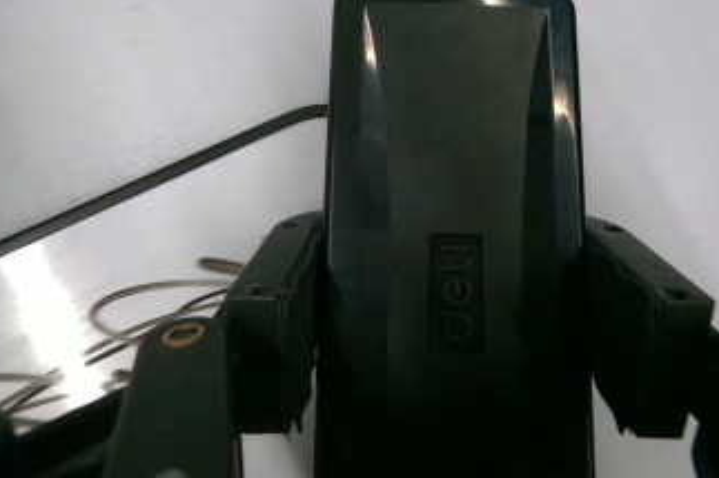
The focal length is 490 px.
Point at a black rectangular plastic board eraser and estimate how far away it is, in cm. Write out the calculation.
Pixel: (452, 365)
Opposite edges: (330, 228), (582, 228)
Span in pixels = 582 - 330 = 252 px
Physical span ~ 4.2 cm
Distance = focal length * physical span / span in pixels = 490 * 4.2 / 252 = 8.2 cm
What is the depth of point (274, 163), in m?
0.12
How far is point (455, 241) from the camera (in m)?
0.08
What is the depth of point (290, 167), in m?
0.12
